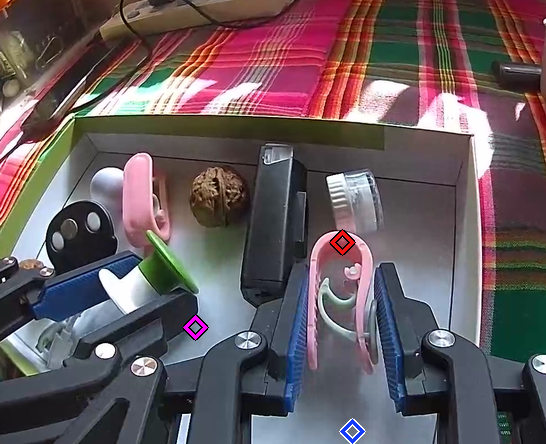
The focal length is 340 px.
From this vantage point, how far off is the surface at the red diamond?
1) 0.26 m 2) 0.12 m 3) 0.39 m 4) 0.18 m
2)
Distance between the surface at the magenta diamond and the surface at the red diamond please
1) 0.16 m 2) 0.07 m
2)
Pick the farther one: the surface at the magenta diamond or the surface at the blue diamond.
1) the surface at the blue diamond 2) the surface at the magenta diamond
2)
